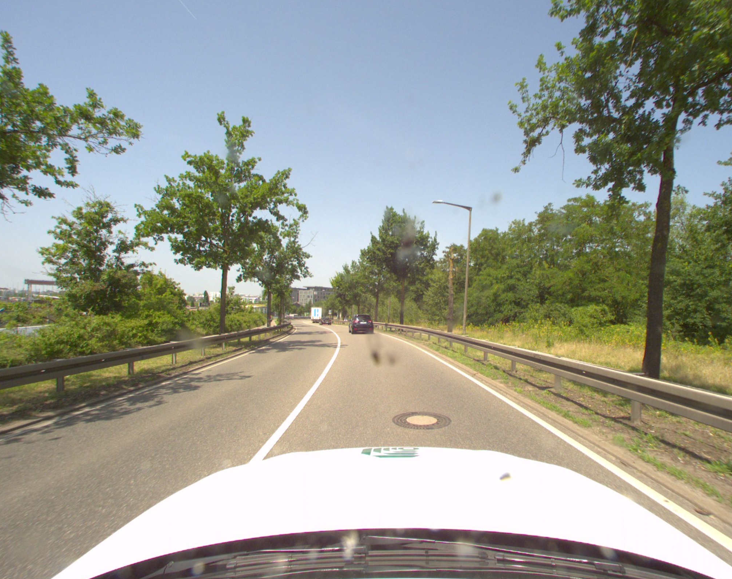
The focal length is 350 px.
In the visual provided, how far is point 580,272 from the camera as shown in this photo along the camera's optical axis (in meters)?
27.9

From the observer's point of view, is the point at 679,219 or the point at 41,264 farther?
the point at 679,219

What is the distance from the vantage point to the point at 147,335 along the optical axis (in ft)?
52.5

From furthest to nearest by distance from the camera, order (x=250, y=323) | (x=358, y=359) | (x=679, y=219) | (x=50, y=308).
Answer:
(x=250, y=323), (x=679, y=219), (x=50, y=308), (x=358, y=359)

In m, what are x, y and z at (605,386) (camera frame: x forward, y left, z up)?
(4.52, -3.24, -1.29)

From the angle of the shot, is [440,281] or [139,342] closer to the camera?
[139,342]

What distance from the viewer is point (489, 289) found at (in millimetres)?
35366

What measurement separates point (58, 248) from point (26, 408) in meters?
14.4

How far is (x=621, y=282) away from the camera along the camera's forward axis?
24.7m

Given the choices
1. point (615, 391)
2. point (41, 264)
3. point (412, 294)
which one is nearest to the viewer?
point (615, 391)

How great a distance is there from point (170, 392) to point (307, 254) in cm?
2448

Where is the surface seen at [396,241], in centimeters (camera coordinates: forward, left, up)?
(2720, -246, 356)

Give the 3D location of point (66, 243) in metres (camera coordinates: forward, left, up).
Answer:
(17.09, 13.51, 2.02)

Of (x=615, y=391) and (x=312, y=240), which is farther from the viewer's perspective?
(x=312, y=240)

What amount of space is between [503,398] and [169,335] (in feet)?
56.6

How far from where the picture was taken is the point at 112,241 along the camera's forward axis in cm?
1761

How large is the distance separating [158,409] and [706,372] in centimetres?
1126

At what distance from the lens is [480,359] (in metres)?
10.7

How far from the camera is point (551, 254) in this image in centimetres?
2927

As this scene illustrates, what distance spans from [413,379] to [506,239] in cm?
3433

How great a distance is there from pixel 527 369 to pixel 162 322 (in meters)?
16.4

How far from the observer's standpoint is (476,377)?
8199 mm

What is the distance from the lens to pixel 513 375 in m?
7.94
